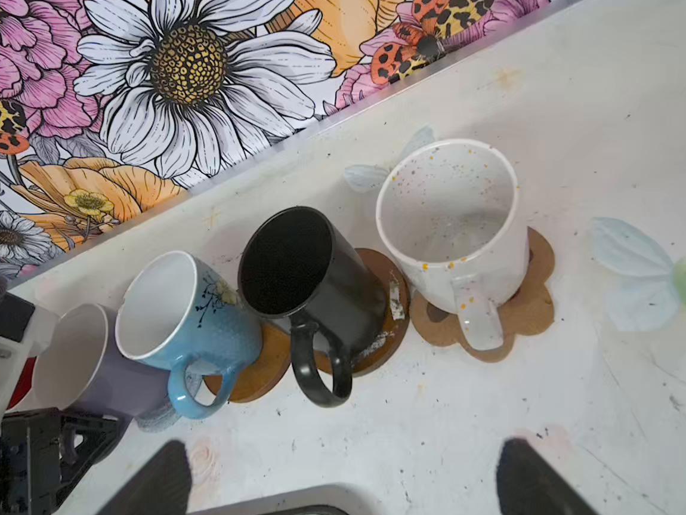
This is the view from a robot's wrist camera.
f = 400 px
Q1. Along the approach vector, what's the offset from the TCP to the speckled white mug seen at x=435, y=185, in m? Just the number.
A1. 0.218

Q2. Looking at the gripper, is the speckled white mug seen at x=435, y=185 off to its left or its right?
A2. right

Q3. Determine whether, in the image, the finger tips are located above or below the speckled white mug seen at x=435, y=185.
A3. below

